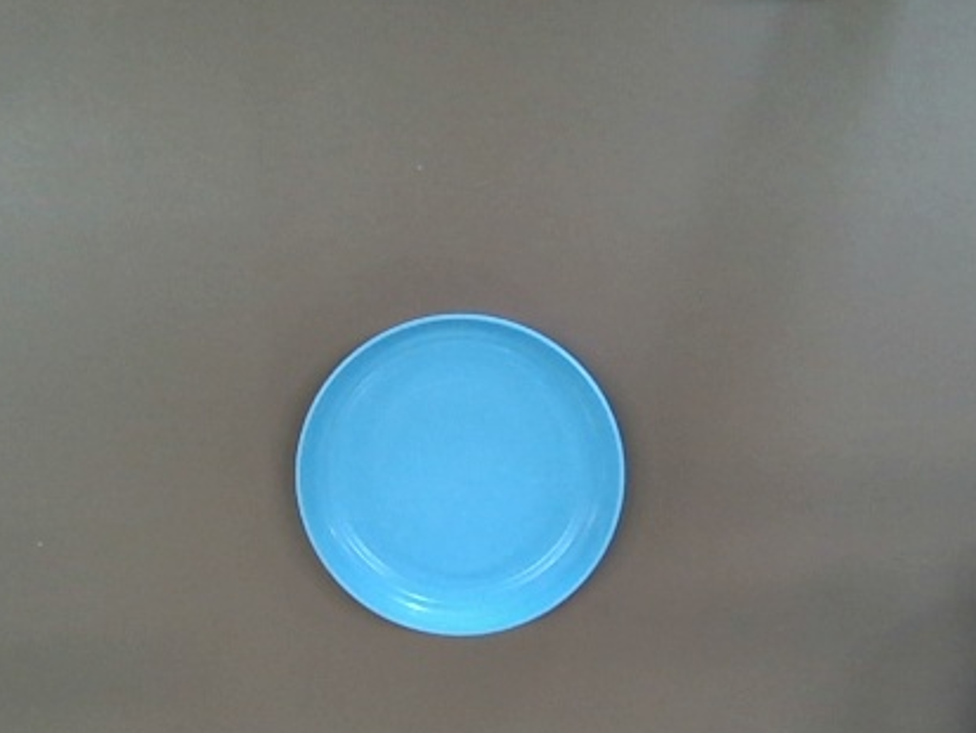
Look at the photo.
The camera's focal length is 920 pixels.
<question>How far does the camera sit from the blue plate near <462, 445>, in inches? Number only.</question>
<answer>22.6</answer>
<question>What's the actual width across the blue plate near <462, 445>, in inches? Number only.</question>
<answer>7.9</answer>
